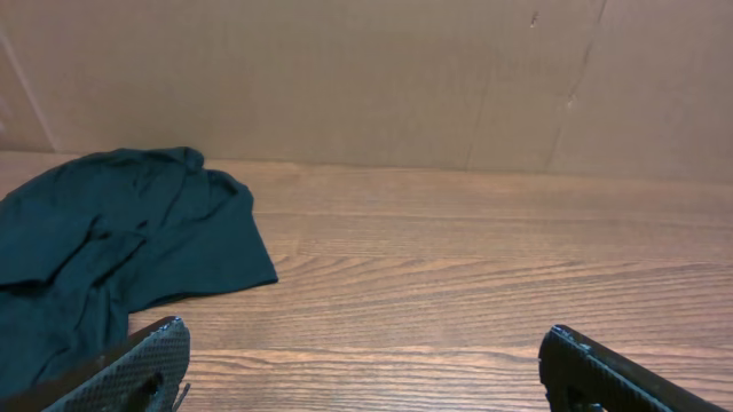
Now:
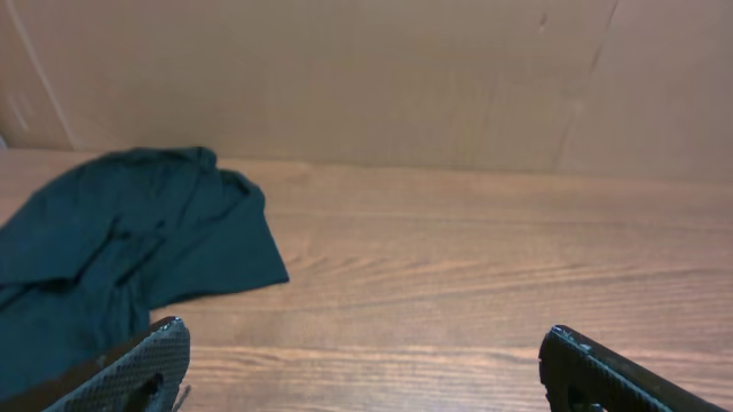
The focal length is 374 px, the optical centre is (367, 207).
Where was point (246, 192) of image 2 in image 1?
[234, 193]
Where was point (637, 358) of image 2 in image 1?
[638, 355]
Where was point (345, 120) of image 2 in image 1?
[335, 120]
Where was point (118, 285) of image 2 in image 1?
[95, 287]
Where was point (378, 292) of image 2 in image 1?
[371, 291]
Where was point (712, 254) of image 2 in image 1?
[708, 250]
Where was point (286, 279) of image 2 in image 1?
[275, 280]
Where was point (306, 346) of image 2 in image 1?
[295, 348]
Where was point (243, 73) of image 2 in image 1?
[230, 72]
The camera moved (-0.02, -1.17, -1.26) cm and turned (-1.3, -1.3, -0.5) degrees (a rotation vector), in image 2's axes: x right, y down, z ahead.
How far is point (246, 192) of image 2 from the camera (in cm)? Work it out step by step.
Match in image 1: (234, 193)
Lens distortion: small
Without the rotation = (234, 193) rotated by (1.3, 1.3, 0.5) degrees = (244, 184)
Disparity in y = 184 − 192 = -8 px, too small to triangulate
Depth by eye ≈ 50.6 cm
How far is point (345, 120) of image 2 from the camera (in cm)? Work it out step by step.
Match in image 1: (335, 120)
Lens distortion: small
Without the rotation = (335, 120) rotated by (1.3, 1.3, 0.5) degrees = (344, 111)
Disparity in y = 111 − 120 = -9 px, too small to triangulate
Depth by eye ≈ 59.0 cm
